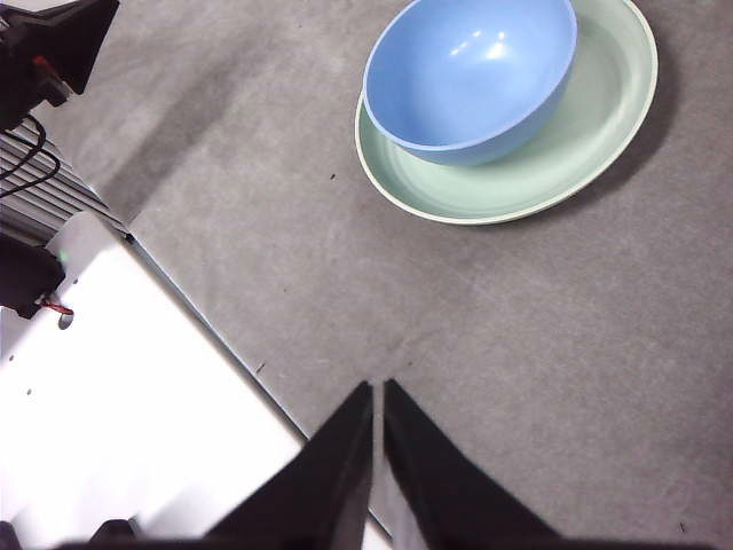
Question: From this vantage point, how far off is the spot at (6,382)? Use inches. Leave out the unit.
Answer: 18.9

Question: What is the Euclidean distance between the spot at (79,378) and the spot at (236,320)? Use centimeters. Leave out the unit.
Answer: 16.1

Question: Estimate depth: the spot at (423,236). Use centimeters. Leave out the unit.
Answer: 36.0

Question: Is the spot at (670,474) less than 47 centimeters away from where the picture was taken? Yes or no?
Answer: Yes.

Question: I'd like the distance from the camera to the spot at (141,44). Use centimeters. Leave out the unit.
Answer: 60.3

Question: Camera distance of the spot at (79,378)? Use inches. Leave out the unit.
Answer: 17.4

